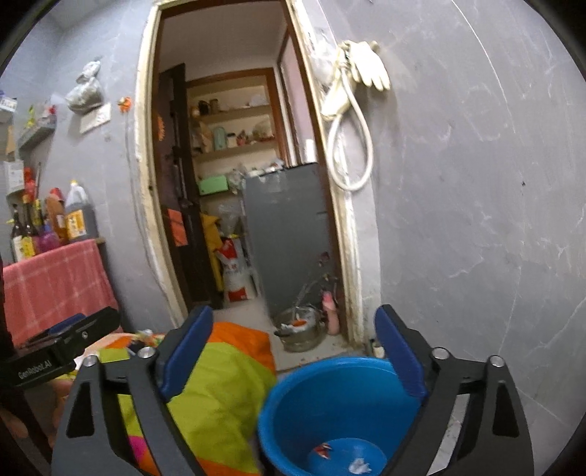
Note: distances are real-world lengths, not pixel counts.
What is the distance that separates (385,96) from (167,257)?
94.9 cm

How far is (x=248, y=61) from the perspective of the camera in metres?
1.661

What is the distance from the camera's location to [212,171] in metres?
1.923

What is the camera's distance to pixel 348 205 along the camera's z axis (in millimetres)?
823

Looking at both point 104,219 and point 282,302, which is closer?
point 104,219

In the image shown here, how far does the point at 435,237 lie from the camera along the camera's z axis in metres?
0.532

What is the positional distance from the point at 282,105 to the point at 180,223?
4.515ft

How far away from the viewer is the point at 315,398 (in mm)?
369

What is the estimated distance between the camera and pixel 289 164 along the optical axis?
75.61 inches

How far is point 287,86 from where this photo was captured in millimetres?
1636

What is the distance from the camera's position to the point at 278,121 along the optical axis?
1.853 m

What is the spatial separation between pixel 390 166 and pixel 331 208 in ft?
1.002

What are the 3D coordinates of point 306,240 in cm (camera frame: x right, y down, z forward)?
(8.4, -2.2, 121.3)

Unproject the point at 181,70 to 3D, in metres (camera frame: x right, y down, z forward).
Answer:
(-0.901, -1.430, 1.269)

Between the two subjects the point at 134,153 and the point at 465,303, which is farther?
the point at 134,153

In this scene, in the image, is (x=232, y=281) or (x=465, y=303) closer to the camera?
(x=465, y=303)

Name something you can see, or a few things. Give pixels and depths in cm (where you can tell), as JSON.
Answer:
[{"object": "pink-clothed table", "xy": [55, 282]}, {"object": "red-white sack", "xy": [234, 270], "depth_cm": 167.1}, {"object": "white scrap", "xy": [359, 465]}, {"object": "blue bucket", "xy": [341, 402], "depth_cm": 38.7}, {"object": "grey cabinet", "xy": [289, 234], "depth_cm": 118.9}, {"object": "metal pot", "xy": [298, 327], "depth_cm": 101.7}]

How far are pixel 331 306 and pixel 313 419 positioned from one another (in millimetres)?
718
